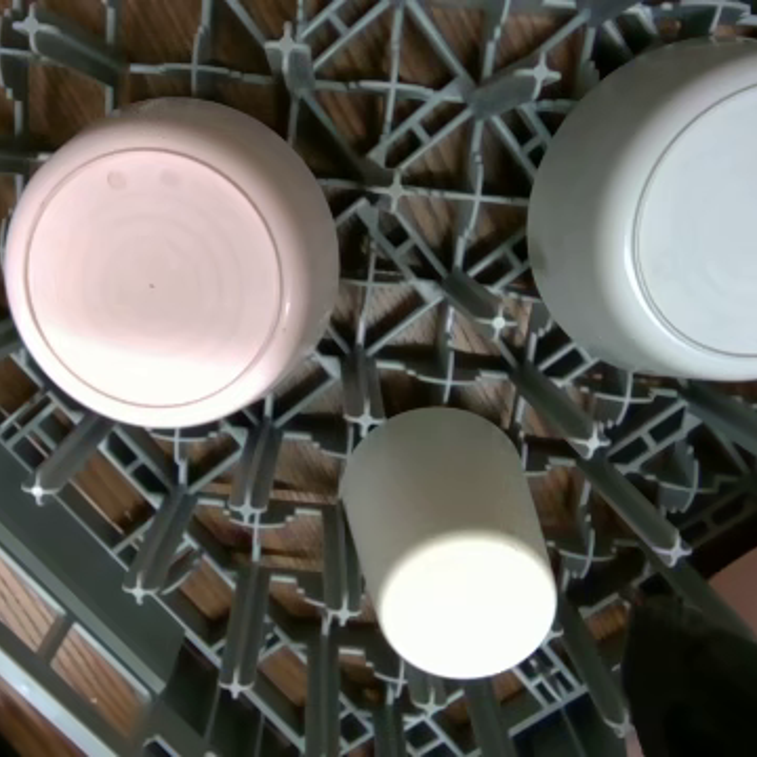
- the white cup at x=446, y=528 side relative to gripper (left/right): right
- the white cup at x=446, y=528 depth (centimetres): 21.0
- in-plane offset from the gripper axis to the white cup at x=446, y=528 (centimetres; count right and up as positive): [4.6, -6.2]
